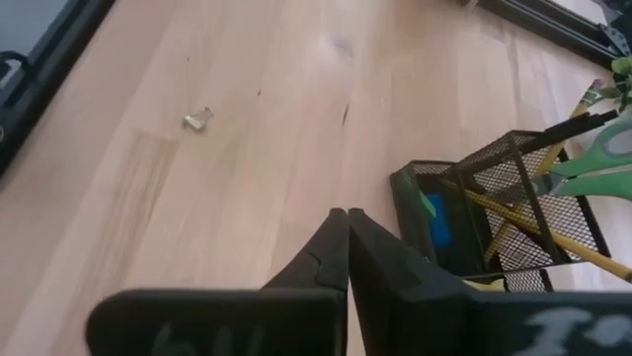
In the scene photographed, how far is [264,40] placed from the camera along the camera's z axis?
1.067 ft

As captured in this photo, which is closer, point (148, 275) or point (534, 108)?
point (148, 275)

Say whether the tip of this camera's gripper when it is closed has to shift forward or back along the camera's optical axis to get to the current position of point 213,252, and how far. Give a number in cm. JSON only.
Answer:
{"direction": "forward", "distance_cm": 12.4}

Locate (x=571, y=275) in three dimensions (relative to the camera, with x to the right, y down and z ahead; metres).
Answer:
(0.281, 0.107, 0.346)

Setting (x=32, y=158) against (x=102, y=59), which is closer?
(x=32, y=158)

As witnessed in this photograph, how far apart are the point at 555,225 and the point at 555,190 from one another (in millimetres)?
35

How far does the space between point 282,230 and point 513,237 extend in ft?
0.598

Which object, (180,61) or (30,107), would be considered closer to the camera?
(30,107)

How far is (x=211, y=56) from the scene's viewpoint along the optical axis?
0.297 metres

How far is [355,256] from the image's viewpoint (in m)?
0.088

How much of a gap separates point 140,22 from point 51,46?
2.88 inches

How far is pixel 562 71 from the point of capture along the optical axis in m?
0.504

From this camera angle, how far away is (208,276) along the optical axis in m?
0.226

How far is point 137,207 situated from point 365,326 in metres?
0.202

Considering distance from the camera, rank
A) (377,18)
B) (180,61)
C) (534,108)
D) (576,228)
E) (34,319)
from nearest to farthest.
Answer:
(34,319)
(576,228)
(180,61)
(377,18)
(534,108)

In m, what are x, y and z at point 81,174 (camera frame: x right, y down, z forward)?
(-0.164, -0.002, 0.223)

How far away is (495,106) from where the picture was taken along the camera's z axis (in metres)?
0.413

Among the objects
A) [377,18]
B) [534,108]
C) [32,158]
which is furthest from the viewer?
[534,108]

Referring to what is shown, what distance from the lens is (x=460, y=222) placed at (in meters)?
0.296

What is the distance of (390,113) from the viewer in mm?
346

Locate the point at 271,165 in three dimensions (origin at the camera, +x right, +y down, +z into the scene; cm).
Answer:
(-3.7, -1.0, 27.5)

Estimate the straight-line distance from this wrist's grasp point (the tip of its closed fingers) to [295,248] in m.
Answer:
0.153

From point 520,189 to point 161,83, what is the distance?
301 mm

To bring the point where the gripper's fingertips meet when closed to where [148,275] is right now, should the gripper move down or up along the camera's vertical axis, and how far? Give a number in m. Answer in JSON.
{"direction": "down", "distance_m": 0.047}

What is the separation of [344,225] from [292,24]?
0.315m

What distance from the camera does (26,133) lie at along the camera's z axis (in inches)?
8.75

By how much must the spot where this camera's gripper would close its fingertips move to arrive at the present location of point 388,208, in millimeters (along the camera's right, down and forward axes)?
(59, 10, 190)
